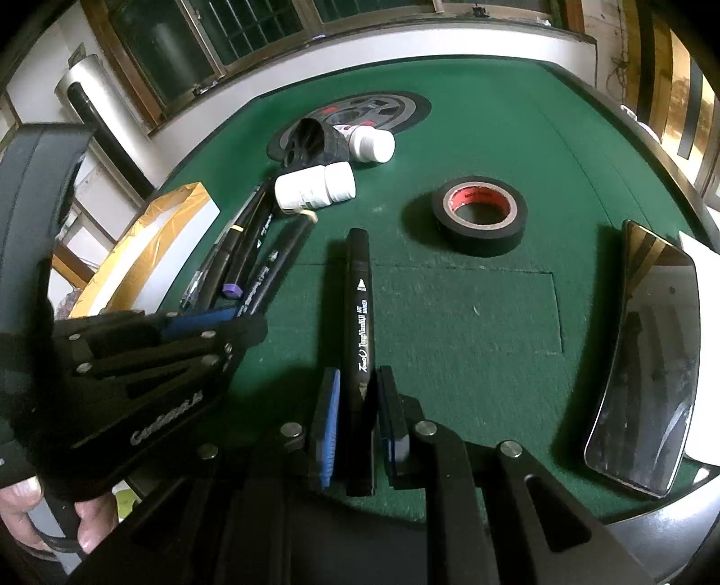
distance camera the black tape roll at (479,214)
I need it in cm. approximately 16.4cm
Quick one: point (239,85) nearer the lens than point (514,289)? no
Please report the distance between the lens and point (554,161). I need it in cm. approximately 17.7cm
distance the black tape roll at (479,214) and point (514,289)
I need it in cm. approximately 6.0cm
